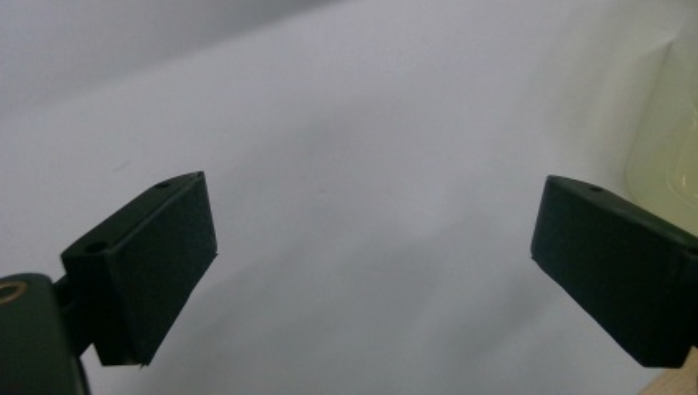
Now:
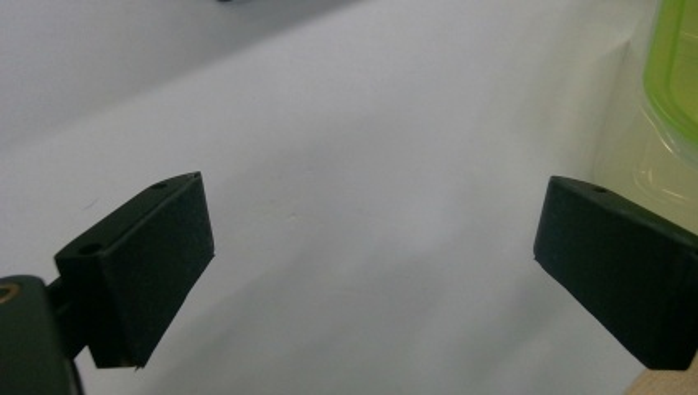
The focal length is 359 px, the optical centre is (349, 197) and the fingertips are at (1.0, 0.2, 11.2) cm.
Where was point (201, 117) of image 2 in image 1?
[228, 89]
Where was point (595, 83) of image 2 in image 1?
[633, 83]
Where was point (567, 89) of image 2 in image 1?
[603, 88]
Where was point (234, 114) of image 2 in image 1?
[262, 88]
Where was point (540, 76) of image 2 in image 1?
[576, 73]
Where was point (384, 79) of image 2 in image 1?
[417, 64]
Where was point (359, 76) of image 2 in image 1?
[392, 59]
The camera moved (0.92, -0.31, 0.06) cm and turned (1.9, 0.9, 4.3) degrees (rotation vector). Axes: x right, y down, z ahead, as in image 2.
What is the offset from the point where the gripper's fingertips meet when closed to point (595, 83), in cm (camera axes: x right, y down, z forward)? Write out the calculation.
In image 1: (633, 83)
Lens distortion: small
Corrected for the turn = (633, 83) rotated by (-1.9, -0.9, -4.3) degrees = (612, 77)
Parallax in x = 612 - 595 = 17 px
Pixels from centre = 612 - 349 = 263 px
Depth = (focal length · move right - pixels from centre · move ahead) / parallax = (359 · 0.92 - 263 · 0.06) / 17 = (330.28 - 15.78) / 17 = 314.5 / 17 = 18.5 cm
Right of the camera ≈ 12.8 cm
Down from the camera ≈ -6.0 cm
From the fingertips = (right, down, depth) - fingertips = (12.8, -6.0, 18.5) - (1.0, 0.2, 11.2) = (11.8, -6.2, 7.3) cm
Between the fingers? no
